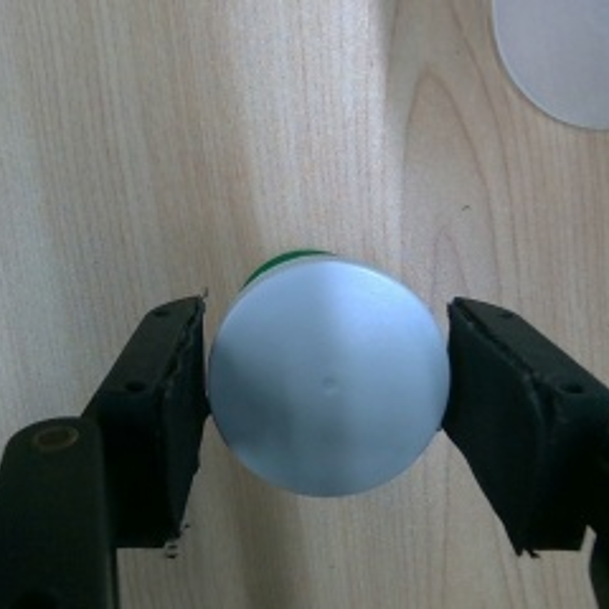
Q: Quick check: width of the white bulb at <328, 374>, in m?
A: about 0.037 m
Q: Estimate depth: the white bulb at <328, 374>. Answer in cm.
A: about 8.3 cm
